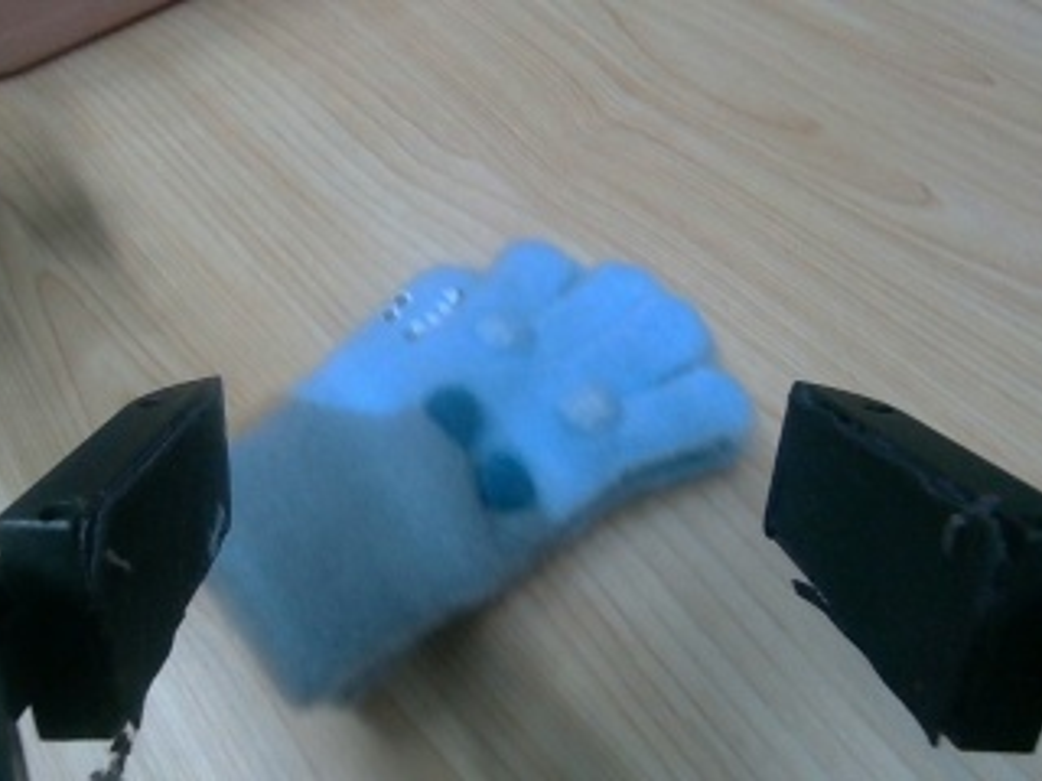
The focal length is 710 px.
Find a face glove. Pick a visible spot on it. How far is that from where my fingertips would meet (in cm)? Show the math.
Where the fingertips would meet: at (484, 444), depth ≈ 11.2 cm
Face glove: at (529, 398), depth ≈ 16.5 cm
Forward = object depth - fingertip depth = 16.5 - 11.2 = 5.3 cm
Right of the fingertips ≈ 1.5 cm
Down from the fingertips ≈ -0.7 cm
Total distance = √(forward² + right² + down²) = √(5.3² + 1.5² + (-0.7)²) = 5.6 cm
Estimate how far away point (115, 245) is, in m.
0.22
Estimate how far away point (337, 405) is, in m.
0.16
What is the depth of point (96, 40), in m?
0.28
